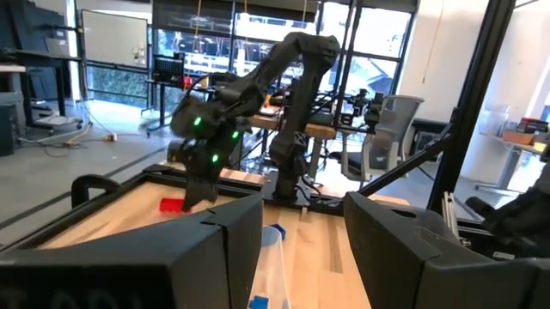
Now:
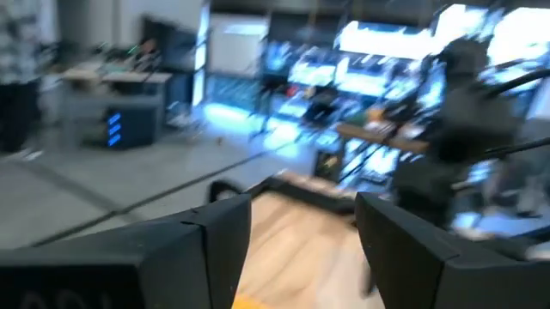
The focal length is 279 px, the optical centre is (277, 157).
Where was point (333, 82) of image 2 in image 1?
[230, 73]
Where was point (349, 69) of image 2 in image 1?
[246, 59]
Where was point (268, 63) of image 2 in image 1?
[158, 54]
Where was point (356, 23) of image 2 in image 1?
[246, 15]
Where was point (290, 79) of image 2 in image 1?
[186, 70]
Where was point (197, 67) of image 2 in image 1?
[69, 57]
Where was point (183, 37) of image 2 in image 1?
[40, 18]
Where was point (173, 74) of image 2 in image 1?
[33, 64]
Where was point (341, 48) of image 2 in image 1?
[234, 38]
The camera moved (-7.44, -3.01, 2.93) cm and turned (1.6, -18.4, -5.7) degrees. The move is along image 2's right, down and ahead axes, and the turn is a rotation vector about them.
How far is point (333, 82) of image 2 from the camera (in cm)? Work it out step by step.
Same point in image 1: (230, 73)
Lens distortion: small
Corrected for the turn = (230, 73) rotated by (-1.6, 18.4, 5.7) degrees = (328, 82)
Parallax in x = 328 - 333 = -5 px, too small to triangulate
Estimated depth ≈ 404.4 cm
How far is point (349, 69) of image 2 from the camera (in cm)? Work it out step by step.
Same point in image 1: (246, 59)
Lens distortion: small
Corrected for the turn = (246, 59) rotated by (-1.6, 18.4, 5.7) degrees = (346, 68)
Parallax in x = 346 - 349 = -3 px, too small to triangulate
Estimated depth ≈ 395.1 cm
